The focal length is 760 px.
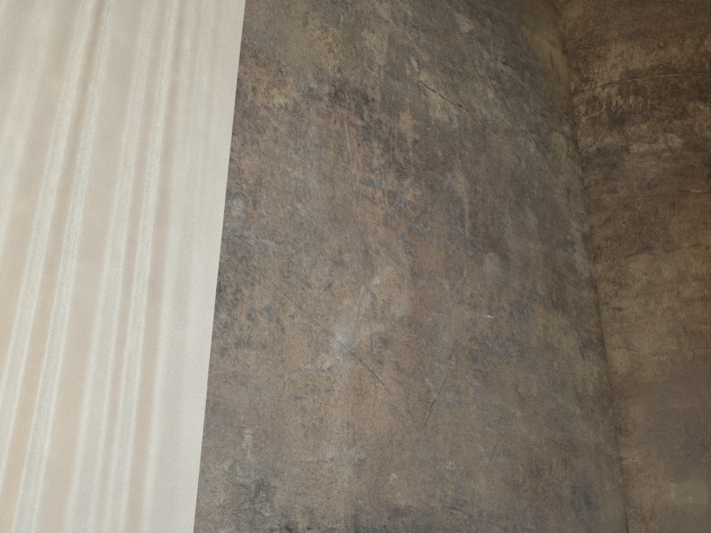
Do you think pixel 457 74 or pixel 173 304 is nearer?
pixel 173 304

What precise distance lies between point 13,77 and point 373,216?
2.56 meters

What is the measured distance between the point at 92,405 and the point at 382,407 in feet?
6.64

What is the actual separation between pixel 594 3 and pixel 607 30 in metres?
0.45

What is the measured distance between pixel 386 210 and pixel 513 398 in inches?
68.6

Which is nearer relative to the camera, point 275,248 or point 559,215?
point 275,248

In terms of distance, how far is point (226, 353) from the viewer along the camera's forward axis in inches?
174

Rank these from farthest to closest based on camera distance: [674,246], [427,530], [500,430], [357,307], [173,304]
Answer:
1. [674,246]
2. [500,430]
3. [357,307]
4. [427,530]
5. [173,304]

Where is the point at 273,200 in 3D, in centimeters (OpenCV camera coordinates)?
(-54, -43, 520)

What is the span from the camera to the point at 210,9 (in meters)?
5.40

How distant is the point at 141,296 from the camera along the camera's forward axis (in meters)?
4.07

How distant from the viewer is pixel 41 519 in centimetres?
325

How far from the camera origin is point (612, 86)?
8445mm

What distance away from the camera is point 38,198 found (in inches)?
154

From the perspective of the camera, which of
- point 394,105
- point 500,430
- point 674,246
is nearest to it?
point 500,430

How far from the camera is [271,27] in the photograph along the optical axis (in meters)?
5.95

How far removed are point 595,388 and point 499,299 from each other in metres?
1.26

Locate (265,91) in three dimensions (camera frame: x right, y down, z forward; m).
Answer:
(-0.64, -1.21, 5.61)

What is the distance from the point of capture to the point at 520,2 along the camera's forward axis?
343 inches

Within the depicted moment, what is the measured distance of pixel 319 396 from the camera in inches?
185

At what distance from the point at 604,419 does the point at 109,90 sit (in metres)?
4.66

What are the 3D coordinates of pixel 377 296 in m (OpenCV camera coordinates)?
(0.15, 0.21, 5.41)
